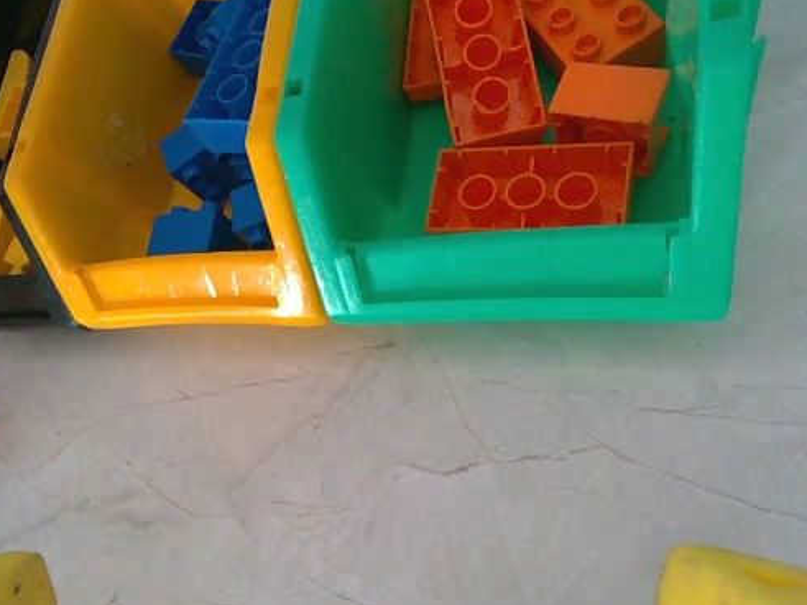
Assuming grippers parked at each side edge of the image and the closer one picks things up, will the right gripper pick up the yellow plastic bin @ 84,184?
no
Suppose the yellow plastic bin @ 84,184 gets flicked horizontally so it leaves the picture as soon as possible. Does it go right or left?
left
